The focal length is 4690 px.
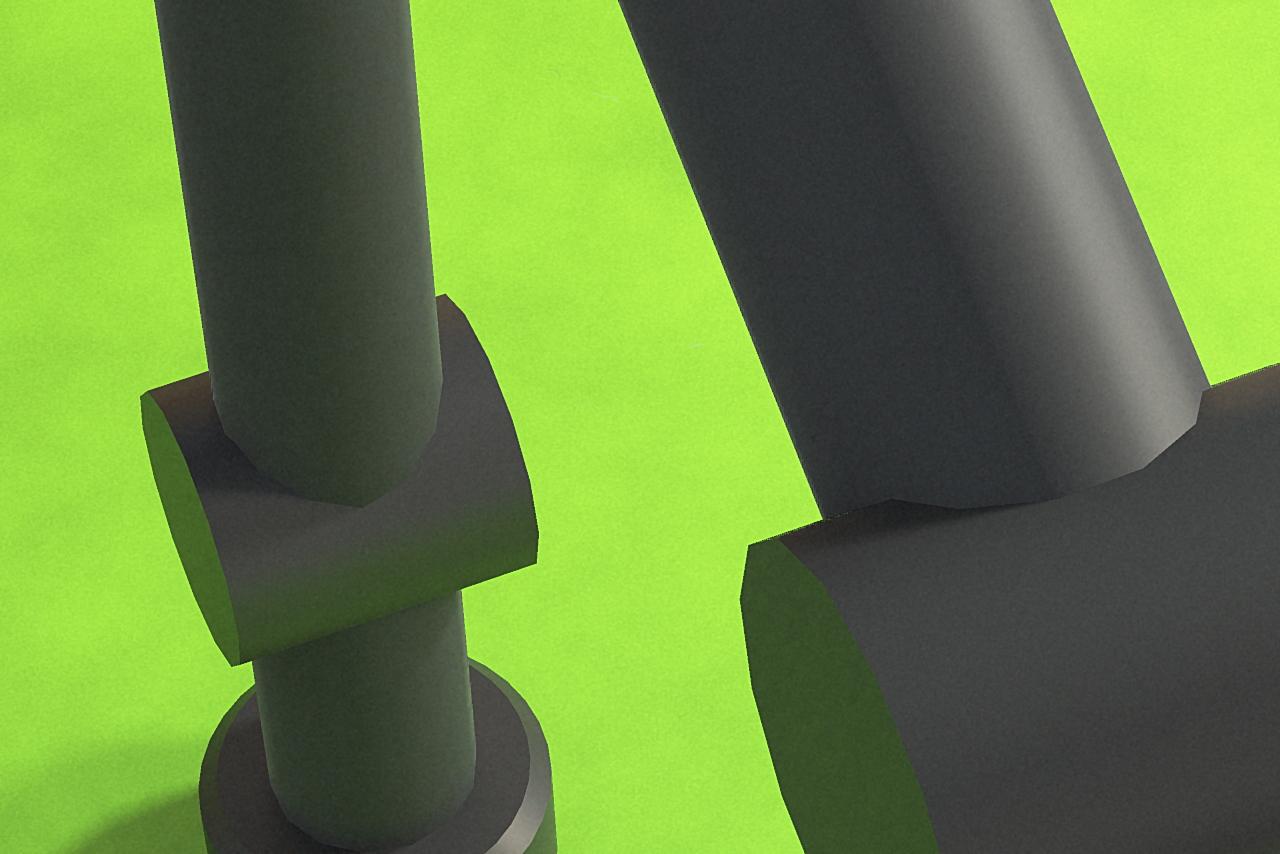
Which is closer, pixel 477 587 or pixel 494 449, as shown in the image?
pixel 494 449

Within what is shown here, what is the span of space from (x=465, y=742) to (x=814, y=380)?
45.4cm

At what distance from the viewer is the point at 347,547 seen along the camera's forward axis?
2.726ft

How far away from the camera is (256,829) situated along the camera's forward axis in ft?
2.998

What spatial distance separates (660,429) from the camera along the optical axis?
1023 millimetres

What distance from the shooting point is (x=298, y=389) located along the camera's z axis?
2.638ft

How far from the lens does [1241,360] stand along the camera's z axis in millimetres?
1031

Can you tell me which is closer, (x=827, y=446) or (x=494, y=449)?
(x=827, y=446)

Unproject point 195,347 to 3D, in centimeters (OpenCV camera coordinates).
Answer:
(-9.9, -1.8, 104.2)

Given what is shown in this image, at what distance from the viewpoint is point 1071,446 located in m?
0.448

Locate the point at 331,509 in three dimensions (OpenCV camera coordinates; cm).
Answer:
(-5.4, 1.5, 82.9)

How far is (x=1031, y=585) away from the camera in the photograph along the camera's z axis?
43.9 centimetres

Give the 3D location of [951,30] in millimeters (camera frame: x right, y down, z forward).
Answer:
(30, -39, 458)

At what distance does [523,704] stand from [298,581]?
11.4 centimetres

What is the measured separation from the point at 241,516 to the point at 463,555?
0.140 ft

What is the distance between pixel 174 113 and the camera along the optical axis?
2.533 ft

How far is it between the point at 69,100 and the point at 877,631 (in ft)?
2.236

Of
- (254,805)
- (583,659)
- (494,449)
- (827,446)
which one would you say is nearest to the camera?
(827,446)

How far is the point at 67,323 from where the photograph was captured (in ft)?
3.438

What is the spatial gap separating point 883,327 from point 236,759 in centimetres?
48.9

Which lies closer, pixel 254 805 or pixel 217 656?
pixel 254 805

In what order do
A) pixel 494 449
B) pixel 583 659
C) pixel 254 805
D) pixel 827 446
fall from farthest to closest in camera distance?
1. pixel 583 659
2. pixel 254 805
3. pixel 494 449
4. pixel 827 446

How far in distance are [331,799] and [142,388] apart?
0.166 m
